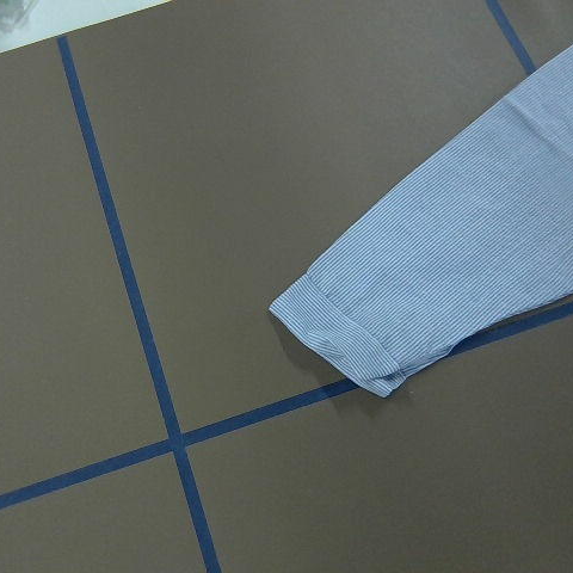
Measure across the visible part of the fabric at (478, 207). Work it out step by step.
True span ≈ 15.6 cm
Opposite edges: (434, 154), (554, 300)
Span in the image = √((554 − 434)² + (300 − 154)²) = 189 px
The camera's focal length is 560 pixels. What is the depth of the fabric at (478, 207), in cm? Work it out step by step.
Distance = focal length × true span ÷ span in the image = 560 × 15.6 ÷ 189 = 46.2 cm
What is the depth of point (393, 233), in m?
0.467
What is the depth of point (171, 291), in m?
0.464
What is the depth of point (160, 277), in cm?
46.7
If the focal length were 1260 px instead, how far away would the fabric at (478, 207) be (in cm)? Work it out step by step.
Distance = focal length × true span ÷ span in the image = 1260 × 15.6 ÷ 189 = 104.0 cm
